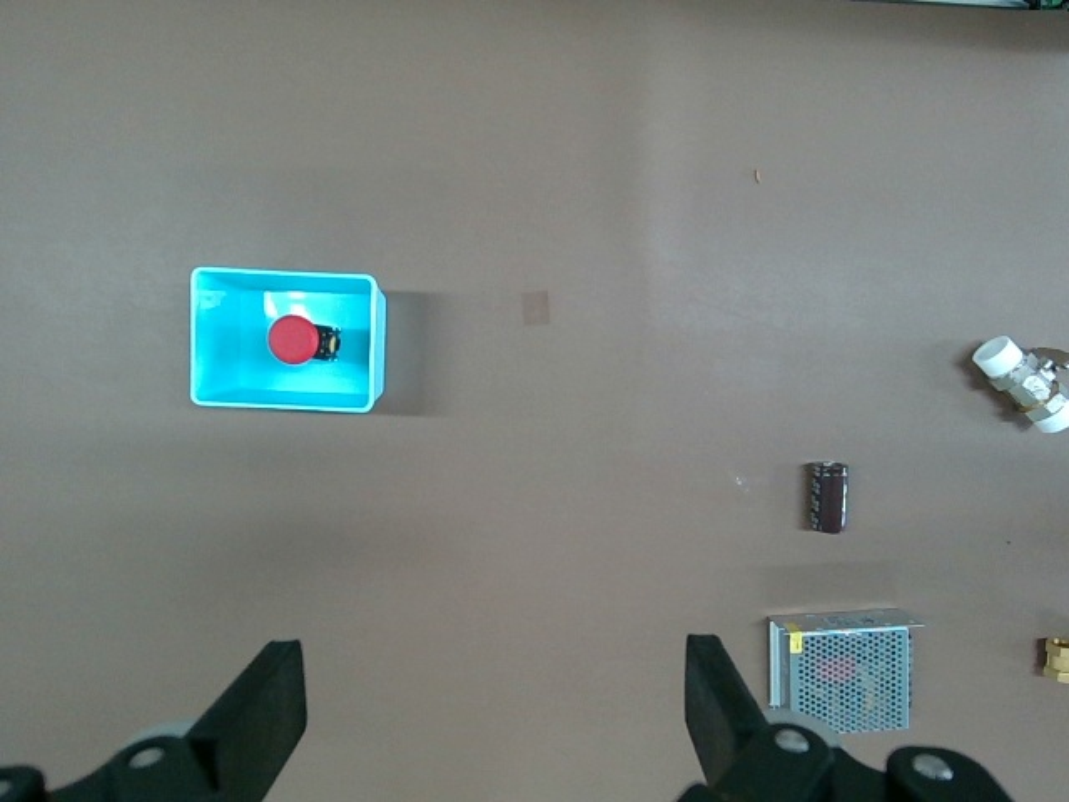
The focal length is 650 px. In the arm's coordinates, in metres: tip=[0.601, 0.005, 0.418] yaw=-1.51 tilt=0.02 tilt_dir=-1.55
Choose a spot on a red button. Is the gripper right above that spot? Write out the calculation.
Red button: at (294, 335)
Where the gripper would land: (521, 435)
Gap right in the picture ≈ -0.172 m
Gap up in the picture ≈ 0.092 m
Picture right, in the arm's axes = (cos(yaw), sin(yaw)) = (cos(-1.51), sin(-1.51)) = (0.061, -0.998)
Picture up, in the arm's axes = (-sin(yaw), cos(yaw)) = (0.998, 0.061)
Move = gap right × picture right + gap up × picture up = -0.172 × (0.061, -0.998) + 0.092 × (0.998, 0.061) = (0.081, 0.177) m
Goal = tip + move = (0.601, 0.005) + (0.081, 0.177) = (0.682, 0.182) m
Distance to move = √(0.081² + 0.177²) = 0.195 m
Lined up (within 0.02 m)? 0.195 ≥ 0.02, so no
